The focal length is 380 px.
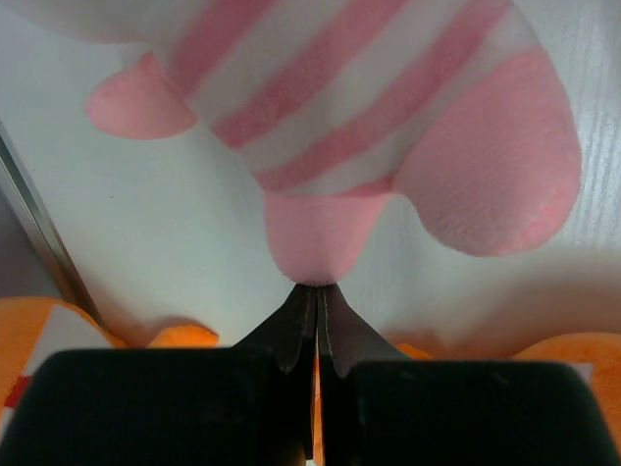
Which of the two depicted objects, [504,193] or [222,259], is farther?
[222,259]

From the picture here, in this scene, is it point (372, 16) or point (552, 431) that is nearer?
point (552, 431)

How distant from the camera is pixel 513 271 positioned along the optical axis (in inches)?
6.63

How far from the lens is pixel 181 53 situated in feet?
0.349

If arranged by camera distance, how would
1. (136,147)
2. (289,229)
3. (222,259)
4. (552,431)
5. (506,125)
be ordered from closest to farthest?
(552,431), (506,125), (289,229), (136,147), (222,259)

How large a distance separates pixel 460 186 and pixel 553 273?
0.104 metres

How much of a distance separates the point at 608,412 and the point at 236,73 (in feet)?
0.525

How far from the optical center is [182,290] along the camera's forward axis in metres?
0.205

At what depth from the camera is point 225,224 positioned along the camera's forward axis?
18.1 cm

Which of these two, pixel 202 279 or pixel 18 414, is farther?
pixel 202 279

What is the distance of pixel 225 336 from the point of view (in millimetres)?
216

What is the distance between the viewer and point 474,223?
0.311 ft

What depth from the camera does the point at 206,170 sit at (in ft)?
0.554

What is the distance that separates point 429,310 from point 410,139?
0.111 m

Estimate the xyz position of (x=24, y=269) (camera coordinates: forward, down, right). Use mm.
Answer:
(227, 22, -171)

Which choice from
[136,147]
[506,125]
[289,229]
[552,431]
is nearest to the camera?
[552,431]

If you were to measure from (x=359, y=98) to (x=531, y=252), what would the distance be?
113 mm

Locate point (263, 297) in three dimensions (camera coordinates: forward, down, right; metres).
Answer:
(0.199, 0.033, -0.024)

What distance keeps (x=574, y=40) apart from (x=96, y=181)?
0.657 ft

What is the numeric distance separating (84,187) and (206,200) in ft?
0.202

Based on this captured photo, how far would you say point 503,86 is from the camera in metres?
0.090

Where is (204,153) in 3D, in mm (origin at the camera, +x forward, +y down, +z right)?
(165, -34, -46)

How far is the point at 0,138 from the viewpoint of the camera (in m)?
0.189
